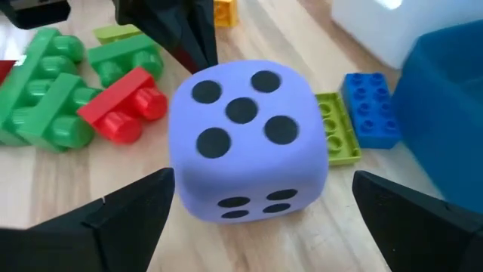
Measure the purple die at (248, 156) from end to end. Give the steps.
True span ≈ 9.8 cm
Edge pixels: (233, 62), (259, 218)
Apparent span = √((259 − 233)² + (218 − 62)²) = 158 px
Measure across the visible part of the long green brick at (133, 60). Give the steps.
True span ≈ 6.1 cm
Edge pixels: (95, 72), (158, 53)
Apparent span = √((158 − 95)² + (72 − 53)²) = 66 px
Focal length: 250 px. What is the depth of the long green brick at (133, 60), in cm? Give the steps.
Depth = focal length × true span / apparent span = 250 × 6.1 / 66 = 23.1 cm
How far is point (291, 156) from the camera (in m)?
0.115
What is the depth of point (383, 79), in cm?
20.3
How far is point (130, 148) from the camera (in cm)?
21.2
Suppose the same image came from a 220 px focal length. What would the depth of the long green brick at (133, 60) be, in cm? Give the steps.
Depth = focal length × true span / apparent span = 220 × 6.1 / 66 = 20.3 cm
